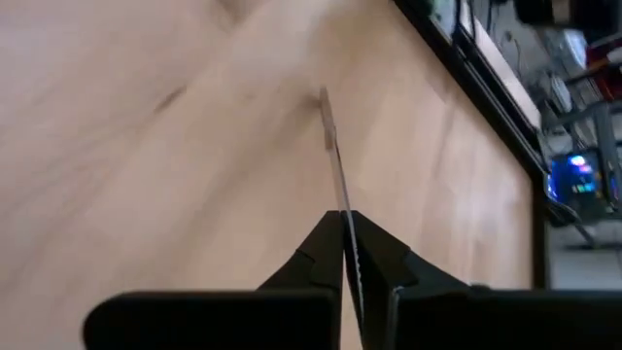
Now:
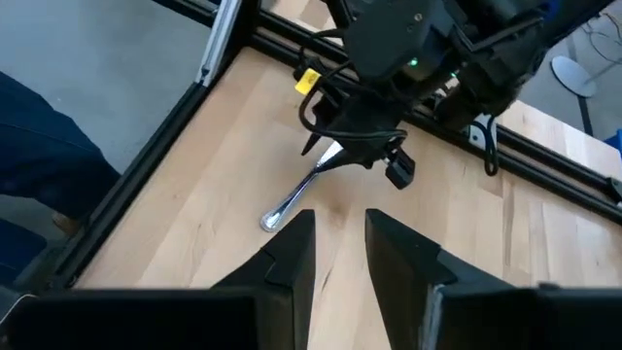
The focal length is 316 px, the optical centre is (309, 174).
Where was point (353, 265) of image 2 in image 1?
[229, 91]
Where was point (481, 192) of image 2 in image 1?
[426, 87]
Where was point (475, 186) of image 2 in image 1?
[422, 76]
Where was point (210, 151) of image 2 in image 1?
out of view
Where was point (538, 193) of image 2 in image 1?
[477, 119]
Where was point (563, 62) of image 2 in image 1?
hidden
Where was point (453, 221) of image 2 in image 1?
[390, 102]
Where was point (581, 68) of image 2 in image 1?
hidden
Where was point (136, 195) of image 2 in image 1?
out of view
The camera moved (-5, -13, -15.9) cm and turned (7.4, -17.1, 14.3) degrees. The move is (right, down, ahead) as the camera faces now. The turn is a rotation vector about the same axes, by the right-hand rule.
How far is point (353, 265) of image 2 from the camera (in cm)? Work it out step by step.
Same point in image 1: (229, 91)
Lens distortion: small
Without the rotation = (229, 91) rotated by (-7.4, 17.1, -14.3) degrees = (313, 145)
Parallax in y = 145 - 265 = -120 px
Pixels from centre = 145 - 174 = -29 px
Depth = (focal length * move down - pixels from centre * move ahead) / parallax = (316 * (-13) - (-29) * (-15.9)) / (-120) = (-4108 - 461.1) / (-120) = -4569.1 / (-120) = 38.1 cm
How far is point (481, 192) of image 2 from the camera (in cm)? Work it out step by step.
Same point in image 1: (426, 87)
Lens distortion: small
Without the rotation = (426, 87) rotated by (-7.4, 17.1, -14.3) degrees = (517, 77)
Parallax in y = 77 - 192 = -115 px
Pixels from centre = 77 - 174 = -97 px
Depth = (focal length * move down - pixels from centre * move ahead) / parallax = (316 * (-13) - (-97) * (-15.9)) / (-115) = (-4108 - 1542.3) / (-115) = -5650.3 / (-115) = 49.1 cm
